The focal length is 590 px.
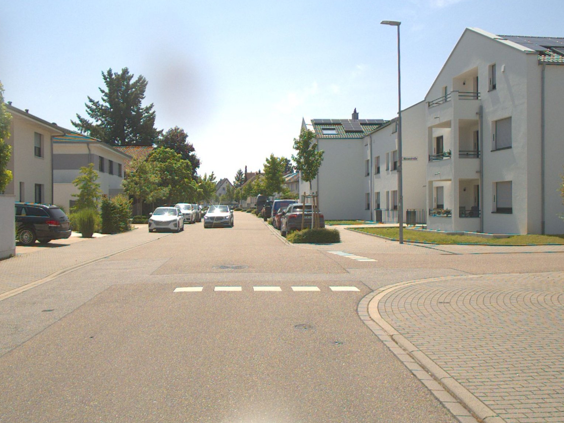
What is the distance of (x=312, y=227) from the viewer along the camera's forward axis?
83.1 ft

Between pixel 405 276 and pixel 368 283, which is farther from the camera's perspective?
pixel 405 276

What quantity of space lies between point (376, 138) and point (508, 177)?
2287 cm

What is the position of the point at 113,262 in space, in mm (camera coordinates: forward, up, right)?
(16105, -1322, -4555)

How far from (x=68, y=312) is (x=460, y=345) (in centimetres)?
549

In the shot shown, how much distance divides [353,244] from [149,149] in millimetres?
59940

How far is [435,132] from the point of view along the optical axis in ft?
117

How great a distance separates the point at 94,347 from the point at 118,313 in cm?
193

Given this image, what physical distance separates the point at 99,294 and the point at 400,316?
5284 mm

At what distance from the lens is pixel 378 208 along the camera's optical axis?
50247 millimetres

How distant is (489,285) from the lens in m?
10.7

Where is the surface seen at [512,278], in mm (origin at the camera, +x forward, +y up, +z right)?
(12101, -1308, 4700)

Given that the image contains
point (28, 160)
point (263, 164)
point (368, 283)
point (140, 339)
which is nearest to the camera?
point (140, 339)

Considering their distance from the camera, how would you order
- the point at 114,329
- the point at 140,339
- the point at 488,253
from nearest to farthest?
the point at 140,339 < the point at 114,329 < the point at 488,253

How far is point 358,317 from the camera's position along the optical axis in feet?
26.5

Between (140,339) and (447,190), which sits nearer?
(140,339)

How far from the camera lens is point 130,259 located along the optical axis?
1686 cm

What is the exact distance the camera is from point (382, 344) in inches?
260

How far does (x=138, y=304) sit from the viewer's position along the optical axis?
916 cm

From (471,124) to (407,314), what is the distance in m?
25.9

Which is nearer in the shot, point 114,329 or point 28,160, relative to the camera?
point 114,329

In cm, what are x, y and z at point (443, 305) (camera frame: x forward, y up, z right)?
(898, -136, 244)

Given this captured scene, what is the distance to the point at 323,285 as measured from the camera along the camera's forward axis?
1100 cm
